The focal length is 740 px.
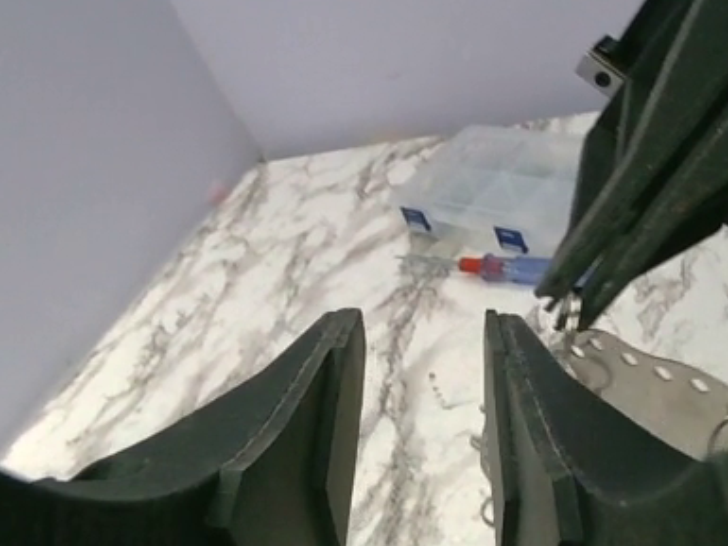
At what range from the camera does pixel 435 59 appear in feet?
2.76

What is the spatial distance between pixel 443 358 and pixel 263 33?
0.53 m

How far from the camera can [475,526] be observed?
452 mm

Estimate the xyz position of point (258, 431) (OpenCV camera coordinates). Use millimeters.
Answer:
(-12, 19, 91)

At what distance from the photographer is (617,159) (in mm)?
202

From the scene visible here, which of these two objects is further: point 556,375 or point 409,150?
point 409,150

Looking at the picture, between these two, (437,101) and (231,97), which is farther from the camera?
(231,97)

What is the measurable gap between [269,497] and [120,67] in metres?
0.88

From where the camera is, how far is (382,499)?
50.2 centimetres

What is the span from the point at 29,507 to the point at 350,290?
66.1 cm

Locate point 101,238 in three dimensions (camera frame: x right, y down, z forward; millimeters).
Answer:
(-290, -39, 864)

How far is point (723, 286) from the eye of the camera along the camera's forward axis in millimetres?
503

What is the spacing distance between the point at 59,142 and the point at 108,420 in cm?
30.6

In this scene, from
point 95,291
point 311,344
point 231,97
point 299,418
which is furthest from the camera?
point 231,97

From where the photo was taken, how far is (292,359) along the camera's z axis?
0.396ft

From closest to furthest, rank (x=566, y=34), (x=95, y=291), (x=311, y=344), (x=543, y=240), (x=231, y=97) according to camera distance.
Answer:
1. (x=311, y=344)
2. (x=543, y=240)
3. (x=566, y=34)
4. (x=95, y=291)
5. (x=231, y=97)

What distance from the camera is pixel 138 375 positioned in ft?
2.48

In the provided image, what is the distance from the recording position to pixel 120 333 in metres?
0.84

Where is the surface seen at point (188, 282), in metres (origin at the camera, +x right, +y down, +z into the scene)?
(-0.194, 0.010, 0.858)

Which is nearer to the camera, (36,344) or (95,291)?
(36,344)

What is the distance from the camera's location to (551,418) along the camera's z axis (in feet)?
0.30

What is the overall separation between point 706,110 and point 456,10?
656mm

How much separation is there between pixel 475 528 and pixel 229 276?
1.499 ft
